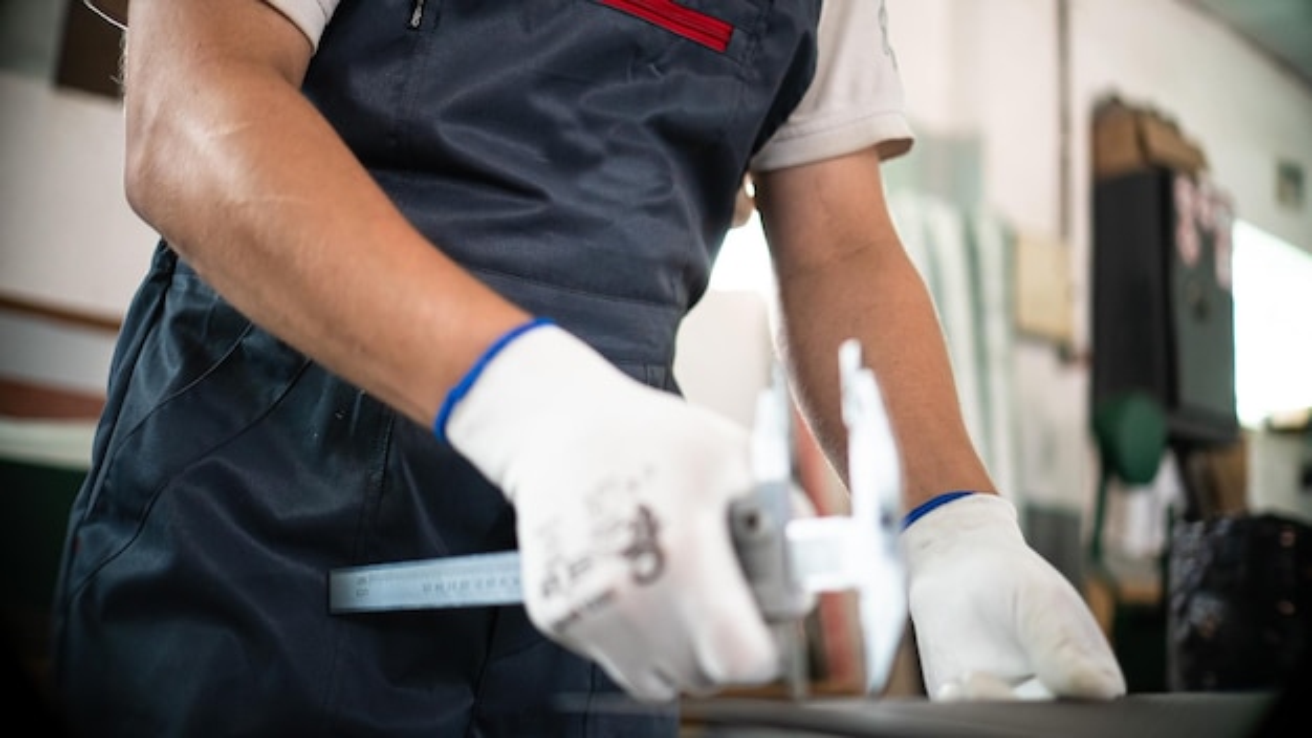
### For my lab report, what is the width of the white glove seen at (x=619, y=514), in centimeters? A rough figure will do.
10 centimeters

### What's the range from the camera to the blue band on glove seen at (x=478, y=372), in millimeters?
748 millimeters

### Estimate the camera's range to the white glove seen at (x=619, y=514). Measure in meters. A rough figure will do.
0.71 meters

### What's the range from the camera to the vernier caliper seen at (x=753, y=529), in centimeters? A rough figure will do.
72 centimeters

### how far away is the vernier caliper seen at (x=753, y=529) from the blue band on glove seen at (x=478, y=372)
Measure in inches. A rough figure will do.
5 inches

